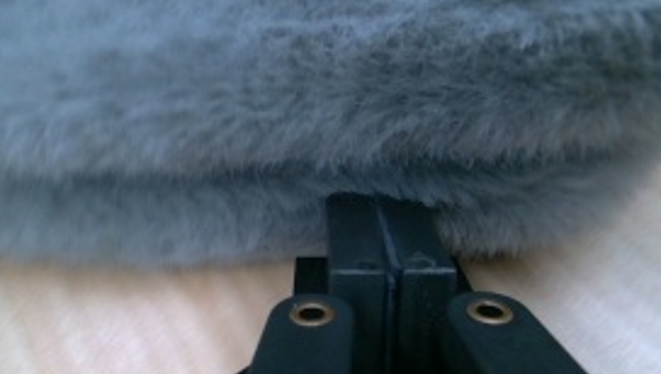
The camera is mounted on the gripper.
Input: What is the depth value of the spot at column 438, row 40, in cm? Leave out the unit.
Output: 6.8
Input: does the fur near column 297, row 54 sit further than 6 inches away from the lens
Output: nope
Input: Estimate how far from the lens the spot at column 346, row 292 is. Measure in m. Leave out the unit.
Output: 0.073
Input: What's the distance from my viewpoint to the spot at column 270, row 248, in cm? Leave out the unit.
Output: 9.4
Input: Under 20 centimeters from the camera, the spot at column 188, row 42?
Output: yep
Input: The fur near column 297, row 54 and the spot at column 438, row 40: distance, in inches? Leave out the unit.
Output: 0.7
